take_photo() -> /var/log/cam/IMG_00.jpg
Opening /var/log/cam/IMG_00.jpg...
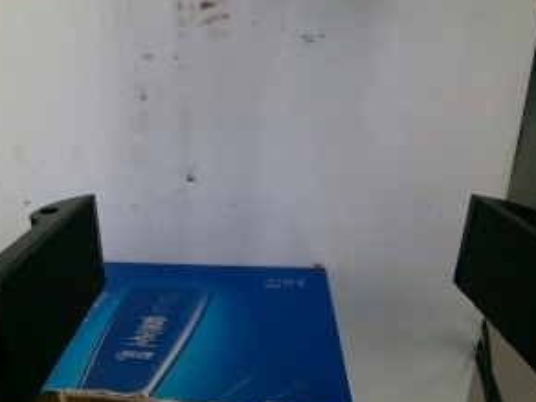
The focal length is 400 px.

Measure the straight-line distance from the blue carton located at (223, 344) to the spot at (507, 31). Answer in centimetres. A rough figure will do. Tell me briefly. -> About 30 centimeters.
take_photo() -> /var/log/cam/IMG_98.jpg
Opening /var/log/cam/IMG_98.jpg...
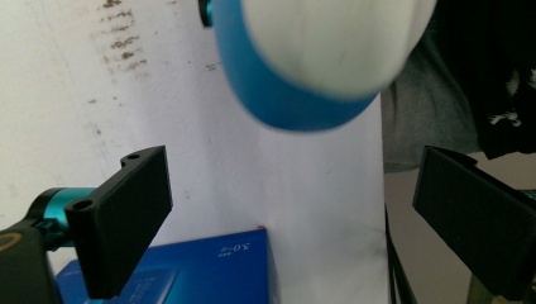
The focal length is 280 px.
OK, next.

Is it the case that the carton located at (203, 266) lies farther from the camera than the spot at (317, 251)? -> No
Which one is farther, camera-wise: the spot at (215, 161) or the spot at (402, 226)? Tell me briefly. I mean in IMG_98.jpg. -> the spot at (402, 226)
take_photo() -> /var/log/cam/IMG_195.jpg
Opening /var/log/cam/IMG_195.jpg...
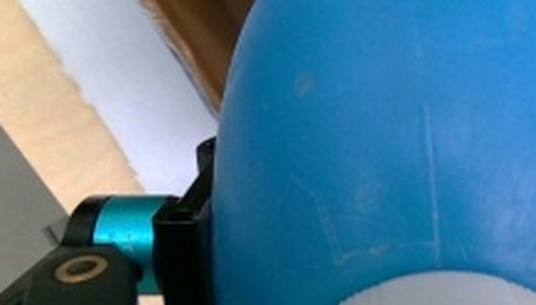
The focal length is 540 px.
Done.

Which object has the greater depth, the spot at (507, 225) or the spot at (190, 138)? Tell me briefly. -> The farther one is the spot at (190, 138).
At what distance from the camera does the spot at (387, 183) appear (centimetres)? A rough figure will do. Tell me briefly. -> Depth: 7 centimeters.
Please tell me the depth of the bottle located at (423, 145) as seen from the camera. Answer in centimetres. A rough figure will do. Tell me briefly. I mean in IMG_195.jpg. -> Estimated at 7 centimeters.
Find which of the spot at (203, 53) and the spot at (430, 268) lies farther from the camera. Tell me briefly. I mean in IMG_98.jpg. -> It's the spot at (430, 268).
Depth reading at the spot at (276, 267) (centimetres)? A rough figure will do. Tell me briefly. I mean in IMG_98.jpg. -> 36 centimeters from the camera.
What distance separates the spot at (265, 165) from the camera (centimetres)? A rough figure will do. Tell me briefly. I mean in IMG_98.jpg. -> I'd say 31 centimeters.
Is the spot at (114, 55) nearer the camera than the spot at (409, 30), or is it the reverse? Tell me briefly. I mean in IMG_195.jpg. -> I'd say the spot at (409, 30).
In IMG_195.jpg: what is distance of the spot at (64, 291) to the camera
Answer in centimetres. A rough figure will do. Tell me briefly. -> Looks like 7 centimeters.
